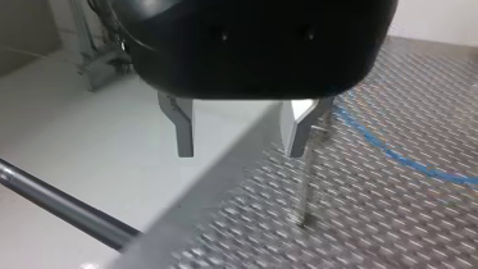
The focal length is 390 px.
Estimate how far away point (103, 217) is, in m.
0.46
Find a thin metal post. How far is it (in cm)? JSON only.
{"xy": [98, 224], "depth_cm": 45.5}
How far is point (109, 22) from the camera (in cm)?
213.0
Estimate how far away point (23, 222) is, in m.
1.42
